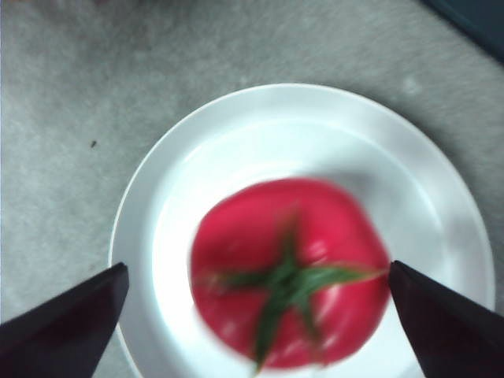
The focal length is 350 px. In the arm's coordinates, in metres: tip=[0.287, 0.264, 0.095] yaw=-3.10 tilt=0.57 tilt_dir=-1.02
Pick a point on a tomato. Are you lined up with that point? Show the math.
Tomato: pixel (289, 271)
Going straight down, the gripper lands at: (263, 272)
Error right in the picture ~ 0.009 m
Error up in the picture ~ 0.001 m
Picture right, in the arm's axes = (cos(yaw), sin(yaw)) = (cos(-3.10), sin(-3.10)) = (-0.999, -0.042)
Picture up, in the arm's axes = (-sin(yaw), cos(yaw)) = (0.042, -0.999)
Move = error right * picture right + error up * picture up = 0.009 * (-0.999, -0.042) + 0.001 * (0.042, -0.999) = (-0.009, -0.001) m
Goal = tip + move = (0.287, 0.264) + (-0.009, -0.001) = (0.278, 0.263) m
Length of the move = sqrt((-0.009)**2 + (-0.001)**2) = 0.009 m
Lined up (within 0.02 m)? 0.009 < 0.02, so yes
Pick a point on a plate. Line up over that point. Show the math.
Plate: pixel (197, 157)
Going straight down, the gripper lands at: (263, 272)
Error right in the picture ~ -0.056 m
Error up in the picture ~ 0.055 m
Picture right, in the arm's axes = (cos(yaw), sin(yaw)) = (cos(-3.10), sin(-3.10)) = (-0.999, -0.042)
Picture up, in the arm's axes = (-sin(yaw), cos(yaw)) = (0.042, -0.999)
Move = error right * picture right + error up * picture up = -0.056 * (-0.999, -0.042) + 0.055 * (0.042, -0.999) = (0.058, -0.053) m
Goal = tip + move = (0.287, 0.264) + (0.058, -0.053) = (0.345, 0.211) m
Length of the move = sqrt(0.058**2 + (-0.053)**2) = 0.079 m
Already lined up (within 0.02 m)? 0.079 >= 0.02, so no
